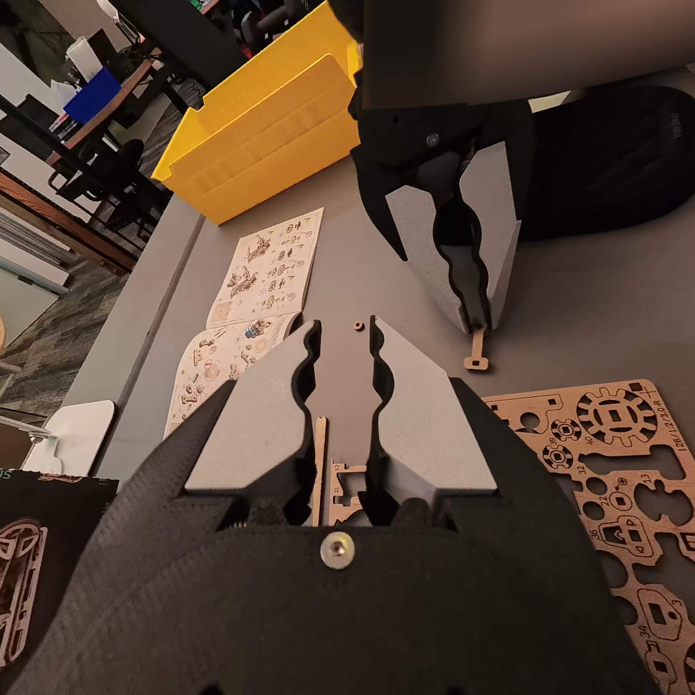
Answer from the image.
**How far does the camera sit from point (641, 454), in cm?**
14 cm

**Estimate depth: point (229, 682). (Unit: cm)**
4 cm

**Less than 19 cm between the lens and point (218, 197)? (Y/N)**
N

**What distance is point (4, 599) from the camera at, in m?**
0.21 m

